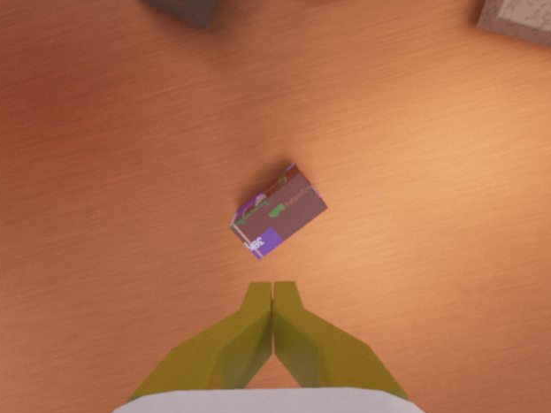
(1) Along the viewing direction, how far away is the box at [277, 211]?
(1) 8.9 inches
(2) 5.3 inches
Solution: (1) 8.9 inches
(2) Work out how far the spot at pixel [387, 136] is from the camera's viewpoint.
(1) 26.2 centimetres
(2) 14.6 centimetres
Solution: (1) 26.2 centimetres
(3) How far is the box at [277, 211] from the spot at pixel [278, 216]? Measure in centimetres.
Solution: 0.4 centimetres
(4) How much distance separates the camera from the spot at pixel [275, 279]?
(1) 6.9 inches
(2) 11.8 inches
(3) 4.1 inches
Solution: (2) 11.8 inches
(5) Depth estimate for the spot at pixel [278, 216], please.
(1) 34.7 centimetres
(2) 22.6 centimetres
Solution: (2) 22.6 centimetres
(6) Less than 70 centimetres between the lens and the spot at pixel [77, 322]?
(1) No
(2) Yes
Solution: (2) Yes
